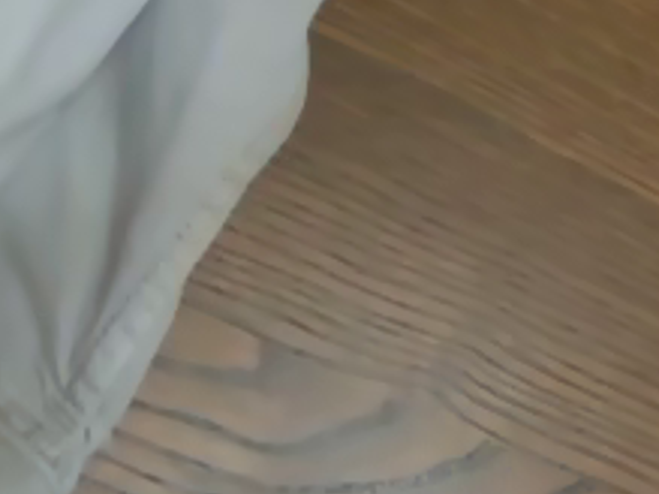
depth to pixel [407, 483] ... 254 millimetres
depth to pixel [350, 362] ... 259 millimetres
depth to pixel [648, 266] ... 293 millimetres
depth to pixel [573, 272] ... 285 millimetres
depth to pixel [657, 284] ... 292 millimetres
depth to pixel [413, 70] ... 288 millimetres
